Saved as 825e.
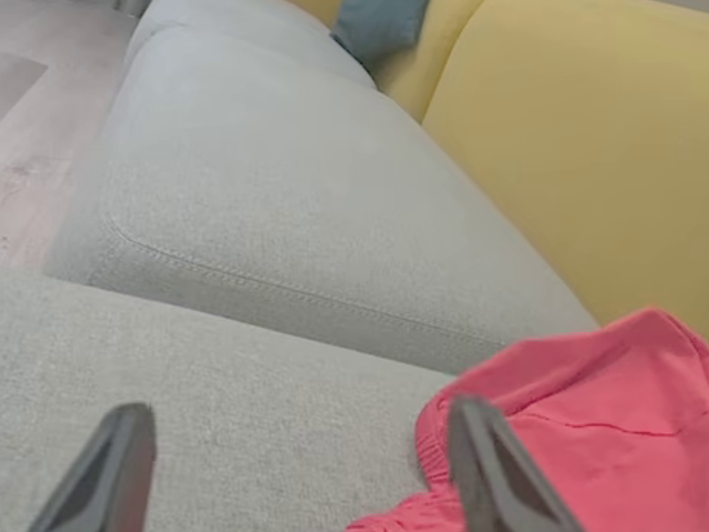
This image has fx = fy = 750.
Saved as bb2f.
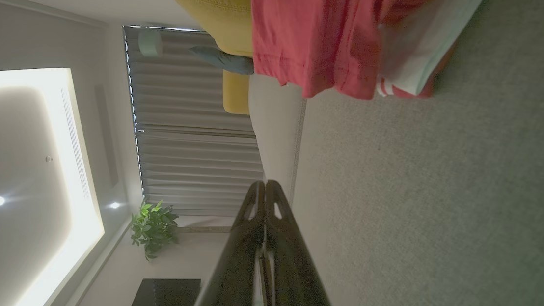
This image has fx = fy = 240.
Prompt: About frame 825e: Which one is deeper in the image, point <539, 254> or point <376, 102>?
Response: Point <376, 102>

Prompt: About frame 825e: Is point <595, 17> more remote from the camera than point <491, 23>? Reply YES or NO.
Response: NO

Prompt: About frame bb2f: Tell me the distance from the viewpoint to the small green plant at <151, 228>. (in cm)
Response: 328.0 cm

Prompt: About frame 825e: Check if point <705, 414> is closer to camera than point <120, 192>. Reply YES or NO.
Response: YES

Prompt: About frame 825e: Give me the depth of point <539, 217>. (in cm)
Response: 110.6 cm

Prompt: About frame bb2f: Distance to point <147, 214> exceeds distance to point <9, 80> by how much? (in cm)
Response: 142.7 cm

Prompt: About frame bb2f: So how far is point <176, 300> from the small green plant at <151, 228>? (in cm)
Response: 109.7 cm

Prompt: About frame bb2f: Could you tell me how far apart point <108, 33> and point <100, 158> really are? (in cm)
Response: 172.6 cm

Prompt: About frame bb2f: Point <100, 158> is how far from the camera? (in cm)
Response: 328.9 cm

